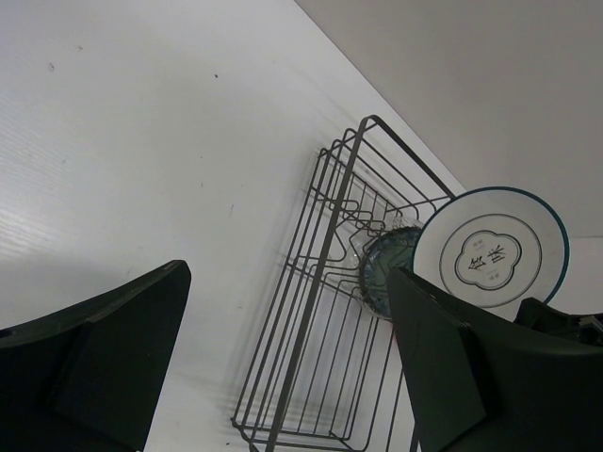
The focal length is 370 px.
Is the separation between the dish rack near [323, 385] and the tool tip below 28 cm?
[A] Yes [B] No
[B]
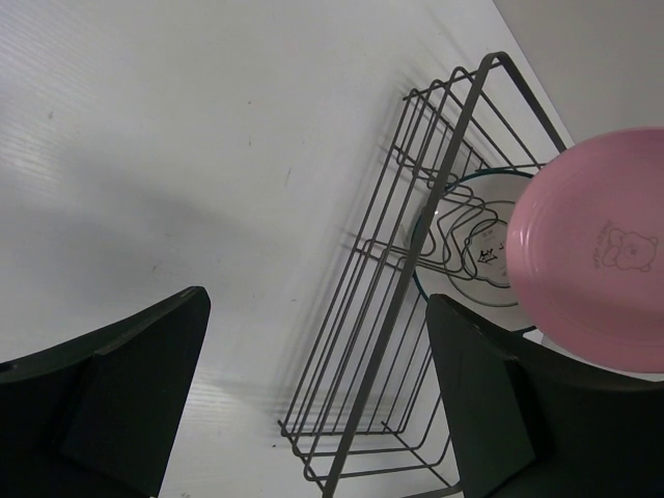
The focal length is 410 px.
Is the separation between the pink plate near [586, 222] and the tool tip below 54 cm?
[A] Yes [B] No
[A]
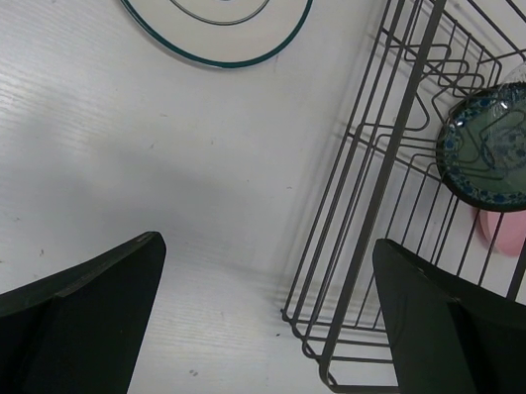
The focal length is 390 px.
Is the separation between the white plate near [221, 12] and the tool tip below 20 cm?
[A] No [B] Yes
[A]
